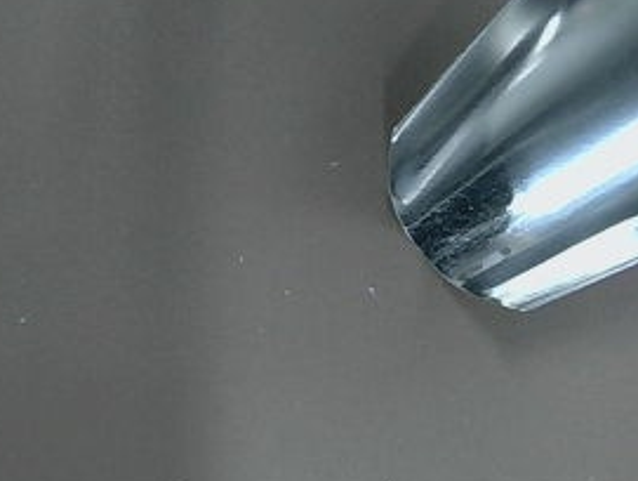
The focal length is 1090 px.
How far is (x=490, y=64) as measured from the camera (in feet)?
1.10

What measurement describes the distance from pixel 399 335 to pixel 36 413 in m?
0.12

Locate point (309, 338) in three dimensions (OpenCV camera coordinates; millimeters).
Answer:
(-3, 32, 355)

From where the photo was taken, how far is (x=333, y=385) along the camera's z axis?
0.35m

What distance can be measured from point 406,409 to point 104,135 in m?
0.13

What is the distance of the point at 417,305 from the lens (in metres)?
0.36

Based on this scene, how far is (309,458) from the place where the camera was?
1.163 feet

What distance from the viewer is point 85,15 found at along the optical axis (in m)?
0.36

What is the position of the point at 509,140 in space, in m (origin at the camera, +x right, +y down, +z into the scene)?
(0.059, -0.031, 0.338)

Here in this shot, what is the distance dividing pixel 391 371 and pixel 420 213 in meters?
0.05

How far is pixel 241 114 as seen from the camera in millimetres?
356

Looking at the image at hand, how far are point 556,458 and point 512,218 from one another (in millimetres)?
80

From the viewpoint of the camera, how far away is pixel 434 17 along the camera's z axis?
0.36 metres

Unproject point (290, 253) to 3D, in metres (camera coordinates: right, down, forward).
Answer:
(-0.009, 0.004, 0.356)

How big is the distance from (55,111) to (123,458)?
0.380 ft

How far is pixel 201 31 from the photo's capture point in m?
0.36

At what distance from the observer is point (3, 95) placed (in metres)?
0.35

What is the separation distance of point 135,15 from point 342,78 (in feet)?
0.23
